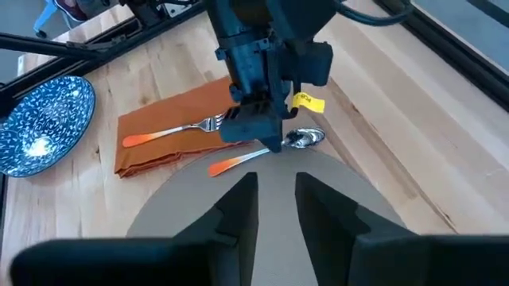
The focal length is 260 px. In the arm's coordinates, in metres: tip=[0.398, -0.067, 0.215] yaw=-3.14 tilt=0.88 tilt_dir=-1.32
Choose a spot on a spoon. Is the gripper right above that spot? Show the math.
Spoon: pixel (306, 137)
Spot straight below the gripper: (317, 244)
Offset right in the picture ~ -0.001 m
Offset up in the picture ~ 0.138 m
Picture right, in the arm's axes = (cos(yaw), sin(yaw)) = (cos(-3.14), sin(-3.14)) = (-1.000, -0.002)
Picture up, in the arm's axes = (-sin(yaw), cos(yaw)) = (0.002, -1.000)
Move = offset right * picture right + offset up * picture up = -0.001 * (-1.000, -0.002) + 0.138 * (0.002, -1.000) = (0.001, -0.138) m
New position = tip + move = (0.398, -0.067) + (0.001, -0.138) = (0.399, -0.205) m
Distance to move = sqrt(0.001**2 + (-0.138)**2) = 0.138 m
Lined up (within 0.02 m)? 0.138 >= 0.02, so no
